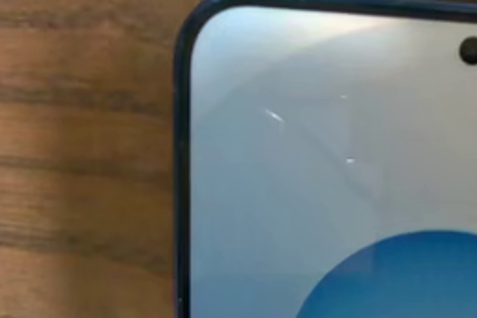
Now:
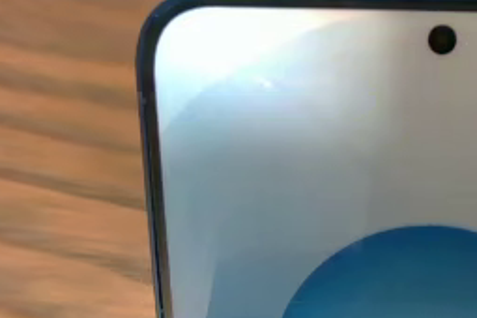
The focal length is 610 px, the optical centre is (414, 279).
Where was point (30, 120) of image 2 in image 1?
out of view
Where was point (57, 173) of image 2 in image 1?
out of view
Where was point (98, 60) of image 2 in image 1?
out of view
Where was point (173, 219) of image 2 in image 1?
moved
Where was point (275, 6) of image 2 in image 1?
moved
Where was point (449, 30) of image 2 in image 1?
moved
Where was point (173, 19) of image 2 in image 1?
moved
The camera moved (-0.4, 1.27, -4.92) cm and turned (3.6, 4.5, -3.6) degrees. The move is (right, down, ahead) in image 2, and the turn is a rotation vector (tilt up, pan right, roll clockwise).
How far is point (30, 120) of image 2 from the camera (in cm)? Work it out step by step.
In image 1: out of view, so can't triangulate
Depth ≈ 13.0 cm
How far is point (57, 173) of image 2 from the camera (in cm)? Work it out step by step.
In image 1: out of view, so can't triangulate
Depth ≈ 13.2 cm
